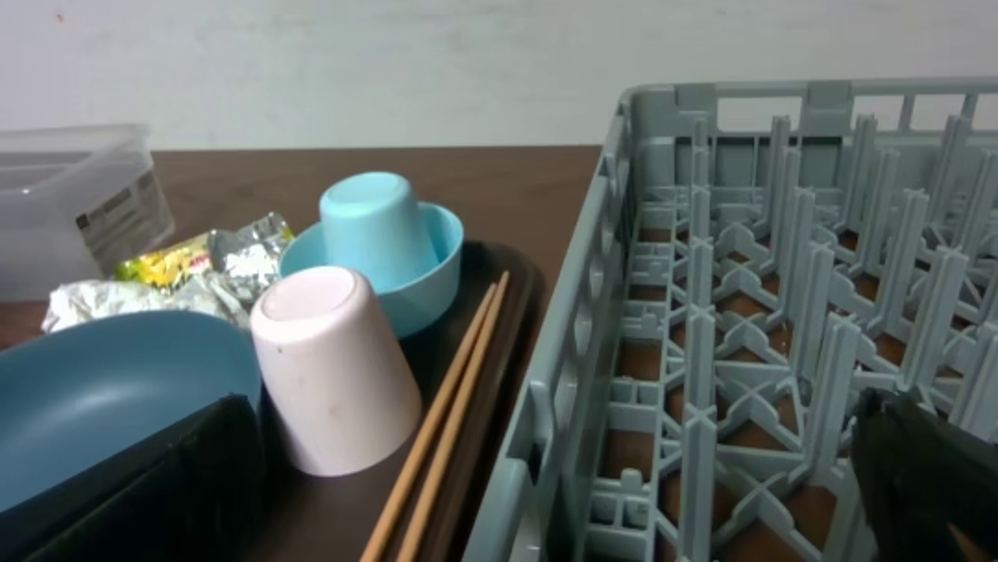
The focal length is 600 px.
Along the approach vector, what's the offset from the TCP to the white cup at <337, 376>, in inches?
5.7

gripper to the white cup at <337, 376>: go left or go right?
left

please estimate depth for the large dark blue bowl at <65, 398>
Report lengths in inches.
13.1

